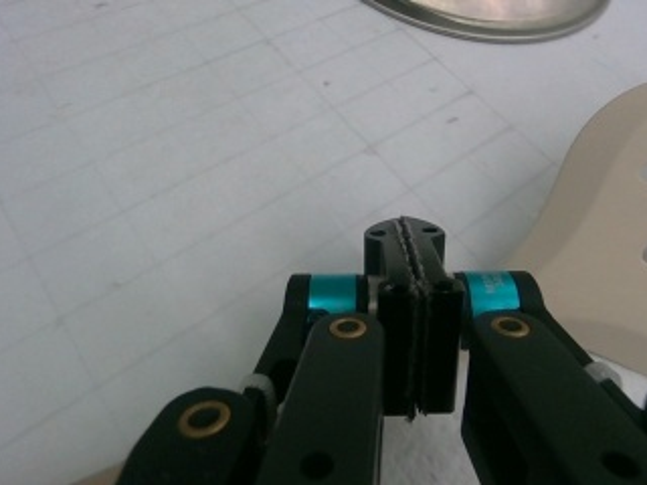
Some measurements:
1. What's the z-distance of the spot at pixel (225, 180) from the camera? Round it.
0.13 m
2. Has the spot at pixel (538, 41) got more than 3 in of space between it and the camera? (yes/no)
yes
